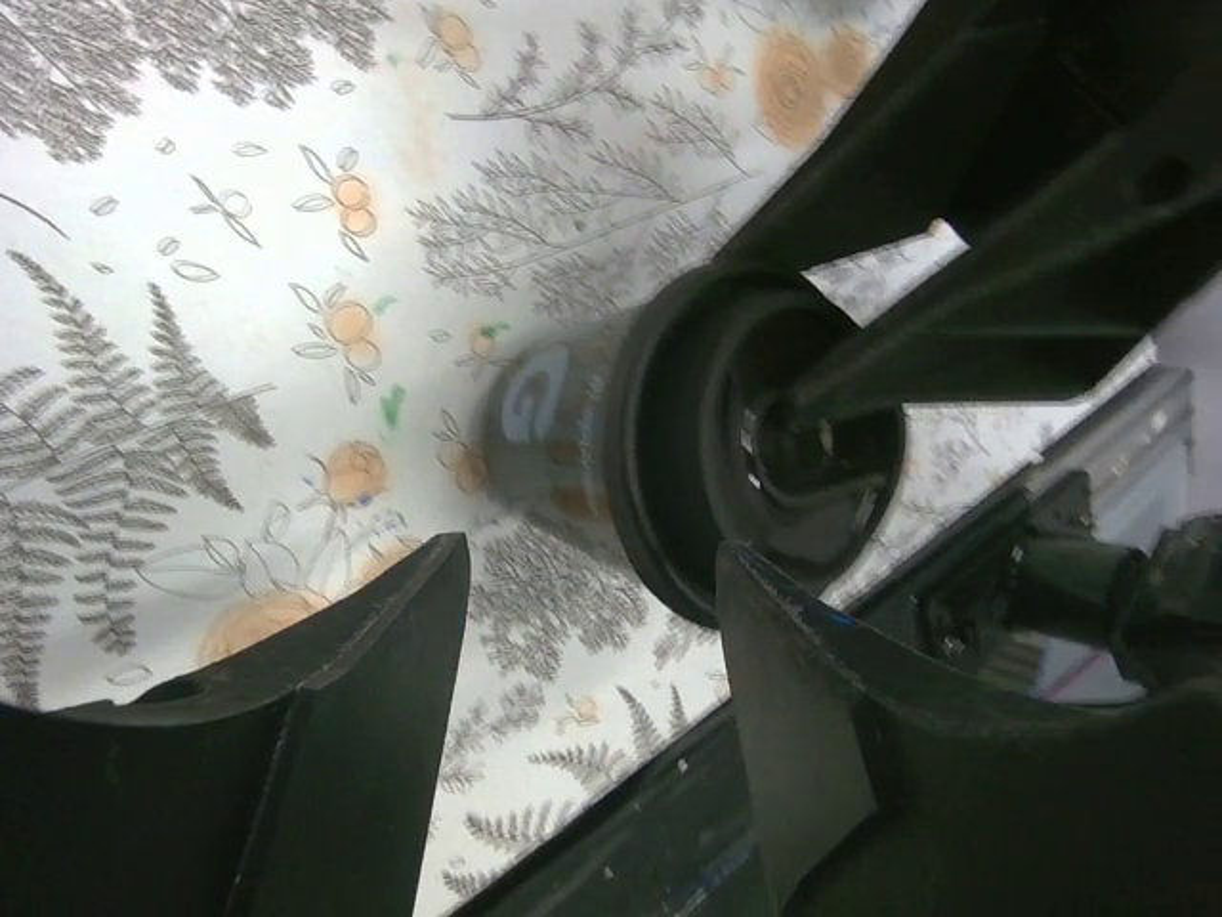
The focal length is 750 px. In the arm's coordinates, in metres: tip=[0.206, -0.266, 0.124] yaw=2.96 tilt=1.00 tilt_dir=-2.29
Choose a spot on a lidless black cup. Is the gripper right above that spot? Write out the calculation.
Lidless black cup: at (638, 430)
Where the gripper would land: (386, 506)
Offset right in the image ≈ 0.016 m
Offset up in the image ≈ 0.025 m
Image right, in the arm's axes = (cos(yaw), sin(yaw)) = (cos(2.96), sin(2.96)) = (-0.984, 0.181)
Image up, in the arm's axes = (-sin(yaw), cos(yaw)) = (-0.181, -0.984)
Move = offset right * image right + offset up * image up = 0.016 * (-0.984, 0.181) + 0.025 * (-0.181, -0.984) = (-0.020, -0.022) m
New position = tip + move = (0.206, -0.266) + (-0.020, -0.022) = (0.186, -0.288) m
Length of the move = sqrt((-0.020)^2 + (-0.022)^2) = 0.030 m
Lined up (within 0.02 m)? 0.030 >= 0.02, so no
